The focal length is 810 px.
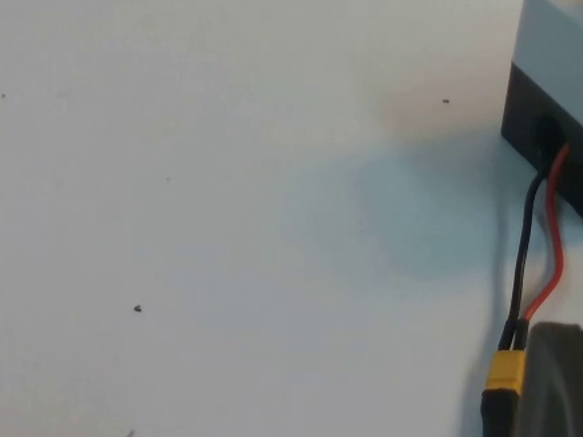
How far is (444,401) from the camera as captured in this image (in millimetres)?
257

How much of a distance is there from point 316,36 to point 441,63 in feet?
0.220

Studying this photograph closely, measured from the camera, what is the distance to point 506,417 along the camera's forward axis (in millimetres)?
246

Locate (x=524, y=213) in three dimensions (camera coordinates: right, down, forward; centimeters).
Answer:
(8.9, -0.2, 31.3)

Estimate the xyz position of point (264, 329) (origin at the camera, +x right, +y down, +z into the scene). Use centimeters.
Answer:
(-1.0, 3.9, 28.1)

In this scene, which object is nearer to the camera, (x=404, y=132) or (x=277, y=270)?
(x=277, y=270)

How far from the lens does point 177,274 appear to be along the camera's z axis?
0.302m

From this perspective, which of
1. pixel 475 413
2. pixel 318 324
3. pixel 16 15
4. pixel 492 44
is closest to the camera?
pixel 475 413

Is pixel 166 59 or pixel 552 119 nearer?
pixel 552 119

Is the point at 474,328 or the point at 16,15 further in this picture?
the point at 16,15

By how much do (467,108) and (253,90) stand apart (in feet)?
0.328

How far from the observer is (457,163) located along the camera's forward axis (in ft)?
1.115

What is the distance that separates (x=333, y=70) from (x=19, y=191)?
0.158 metres

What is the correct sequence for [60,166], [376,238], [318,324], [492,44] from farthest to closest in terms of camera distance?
[492,44] → [60,166] → [376,238] → [318,324]

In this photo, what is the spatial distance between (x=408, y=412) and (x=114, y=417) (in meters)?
0.093

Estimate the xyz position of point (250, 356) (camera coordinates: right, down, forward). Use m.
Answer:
(-0.014, 0.046, 0.273)

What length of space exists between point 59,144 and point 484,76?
7.84 inches

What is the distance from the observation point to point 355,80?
38.8 cm

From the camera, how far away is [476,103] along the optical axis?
36.9 cm

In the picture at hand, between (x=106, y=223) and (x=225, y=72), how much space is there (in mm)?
113

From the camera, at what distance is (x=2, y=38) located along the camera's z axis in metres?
0.435

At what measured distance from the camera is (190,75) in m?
0.398

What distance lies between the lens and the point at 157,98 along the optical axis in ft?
1.264
